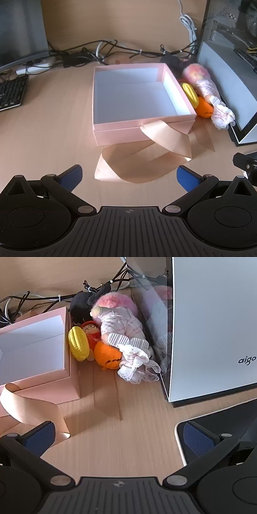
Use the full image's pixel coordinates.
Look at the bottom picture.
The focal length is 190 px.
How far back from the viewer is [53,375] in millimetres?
252

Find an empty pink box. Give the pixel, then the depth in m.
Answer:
(52, 386), 0.264 m

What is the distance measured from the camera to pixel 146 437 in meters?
0.248

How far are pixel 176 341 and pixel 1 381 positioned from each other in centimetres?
35.1

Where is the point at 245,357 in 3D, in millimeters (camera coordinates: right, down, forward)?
(143, -32, 209)

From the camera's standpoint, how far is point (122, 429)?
260 millimetres

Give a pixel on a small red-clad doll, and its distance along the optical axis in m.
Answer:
[91,331], 0.342 m

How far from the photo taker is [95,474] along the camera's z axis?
223 mm

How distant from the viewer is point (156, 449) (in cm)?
23.7

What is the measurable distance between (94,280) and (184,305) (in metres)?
0.444

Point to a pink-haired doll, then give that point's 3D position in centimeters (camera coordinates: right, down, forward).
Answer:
(118, 321), at (-1.5, -10.1, 30.3)

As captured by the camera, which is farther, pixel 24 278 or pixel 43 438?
pixel 24 278

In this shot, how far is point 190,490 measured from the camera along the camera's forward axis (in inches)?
2.21

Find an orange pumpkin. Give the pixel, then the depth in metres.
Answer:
[108,354], 0.295 metres

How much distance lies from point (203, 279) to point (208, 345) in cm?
7.3

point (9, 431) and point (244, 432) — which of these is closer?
point (244, 432)

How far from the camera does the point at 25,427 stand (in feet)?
0.900

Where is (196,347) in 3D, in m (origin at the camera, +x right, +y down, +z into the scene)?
(0.068, -0.037, 0.187)

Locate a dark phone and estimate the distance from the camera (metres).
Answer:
[234,419], 0.237 metres

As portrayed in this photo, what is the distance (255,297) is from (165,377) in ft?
0.480

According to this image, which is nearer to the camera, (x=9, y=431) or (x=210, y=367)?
(x=210, y=367)

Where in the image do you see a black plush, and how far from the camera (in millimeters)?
(80, 302), 380 millimeters

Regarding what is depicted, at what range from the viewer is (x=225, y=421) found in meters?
0.237
